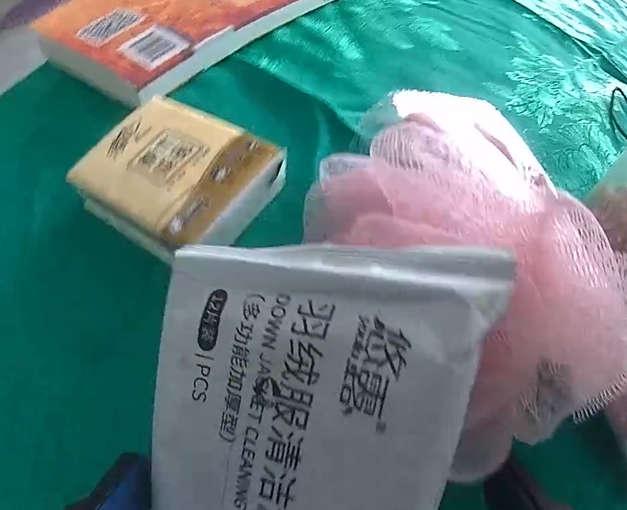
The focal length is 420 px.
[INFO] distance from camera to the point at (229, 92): 19 cm
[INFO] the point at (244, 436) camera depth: 8 cm
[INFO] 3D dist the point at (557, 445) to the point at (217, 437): 11 cm
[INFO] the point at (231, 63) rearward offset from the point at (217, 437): 12 cm
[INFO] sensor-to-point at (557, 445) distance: 11 cm
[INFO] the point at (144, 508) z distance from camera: 9 cm
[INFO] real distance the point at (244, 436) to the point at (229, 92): 16 cm
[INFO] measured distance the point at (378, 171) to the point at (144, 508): 10 cm
